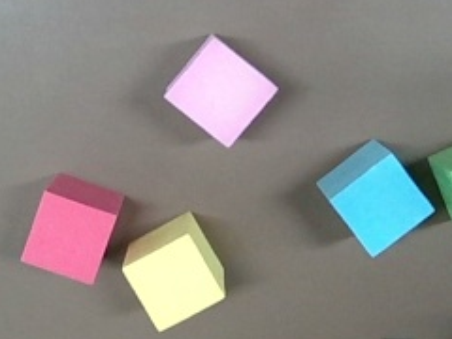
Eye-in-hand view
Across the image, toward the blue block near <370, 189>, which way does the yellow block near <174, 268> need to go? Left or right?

right

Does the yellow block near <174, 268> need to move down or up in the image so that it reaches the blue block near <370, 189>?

up

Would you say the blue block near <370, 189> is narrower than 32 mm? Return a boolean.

false

